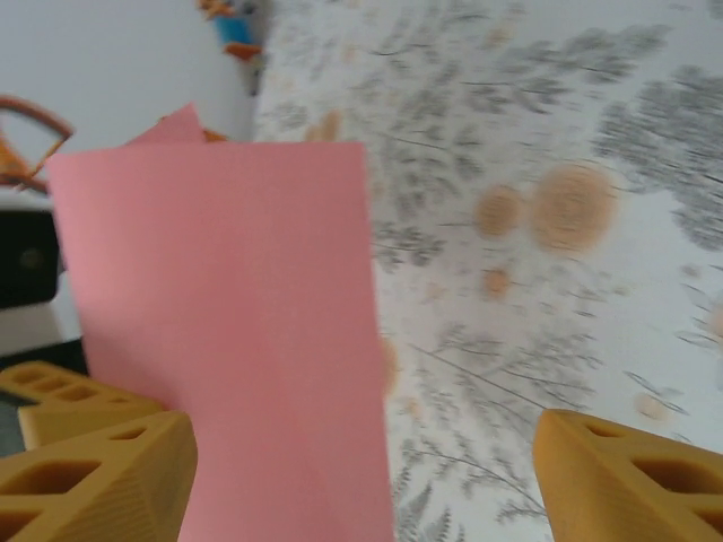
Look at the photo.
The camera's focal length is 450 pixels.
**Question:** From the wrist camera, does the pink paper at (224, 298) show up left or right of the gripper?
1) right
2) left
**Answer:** 2)

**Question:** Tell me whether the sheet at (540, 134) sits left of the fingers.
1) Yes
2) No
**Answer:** 2)

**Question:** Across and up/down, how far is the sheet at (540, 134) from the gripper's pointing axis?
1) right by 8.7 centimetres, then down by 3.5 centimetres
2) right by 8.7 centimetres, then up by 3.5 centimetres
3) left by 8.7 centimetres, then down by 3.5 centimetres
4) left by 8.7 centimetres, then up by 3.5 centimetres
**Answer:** 2)

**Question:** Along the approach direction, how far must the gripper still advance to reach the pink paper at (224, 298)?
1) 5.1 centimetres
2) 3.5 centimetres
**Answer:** 1)

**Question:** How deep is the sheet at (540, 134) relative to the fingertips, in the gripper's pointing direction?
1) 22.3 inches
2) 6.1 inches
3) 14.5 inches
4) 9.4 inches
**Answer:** 2)

